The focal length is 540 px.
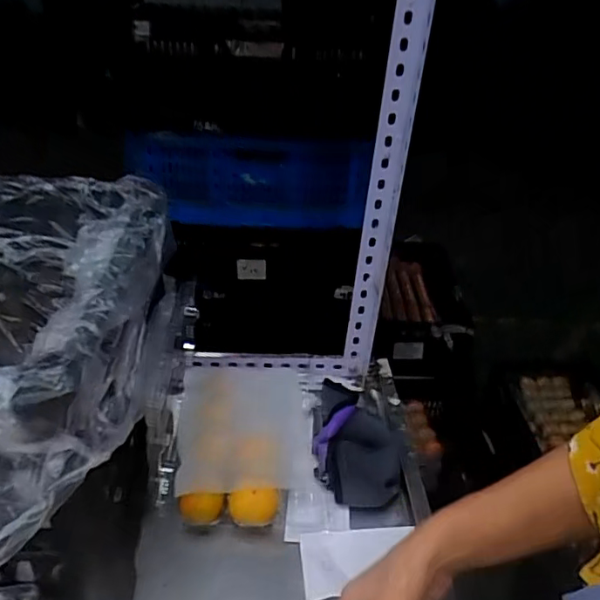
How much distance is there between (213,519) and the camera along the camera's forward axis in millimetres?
553

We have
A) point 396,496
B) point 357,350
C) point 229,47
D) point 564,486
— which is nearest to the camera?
point 564,486

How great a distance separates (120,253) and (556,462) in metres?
0.391

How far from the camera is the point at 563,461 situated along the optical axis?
419mm

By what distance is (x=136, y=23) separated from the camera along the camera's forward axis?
1.007 meters

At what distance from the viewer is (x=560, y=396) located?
149.2cm

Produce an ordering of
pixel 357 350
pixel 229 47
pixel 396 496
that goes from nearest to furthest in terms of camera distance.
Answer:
pixel 396 496 → pixel 357 350 → pixel 229 47

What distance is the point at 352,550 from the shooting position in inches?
21.43

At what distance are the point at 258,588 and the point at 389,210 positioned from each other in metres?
0.421

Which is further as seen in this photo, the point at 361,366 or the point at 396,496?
the point at 361,366

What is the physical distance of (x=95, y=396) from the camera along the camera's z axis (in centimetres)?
41.2

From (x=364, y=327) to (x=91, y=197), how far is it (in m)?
0.368

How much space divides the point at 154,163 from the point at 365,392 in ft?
2.315

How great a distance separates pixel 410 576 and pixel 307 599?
141mm

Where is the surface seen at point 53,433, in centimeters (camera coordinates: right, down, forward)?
(-15.5, 8.4, 34.1)

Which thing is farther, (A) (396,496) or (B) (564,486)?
(A) (396,496)

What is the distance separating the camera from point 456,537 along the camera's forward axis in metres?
0.424

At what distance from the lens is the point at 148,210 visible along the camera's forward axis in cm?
51.3

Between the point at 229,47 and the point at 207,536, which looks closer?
the point at 207,536

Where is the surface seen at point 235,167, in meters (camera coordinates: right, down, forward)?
(-0.137, -0.281, 1.146)

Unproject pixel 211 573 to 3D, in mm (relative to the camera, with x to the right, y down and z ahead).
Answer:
(-87, 268, 531)

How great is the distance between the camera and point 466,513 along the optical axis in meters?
0.429

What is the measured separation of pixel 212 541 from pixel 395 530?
0.613 feet
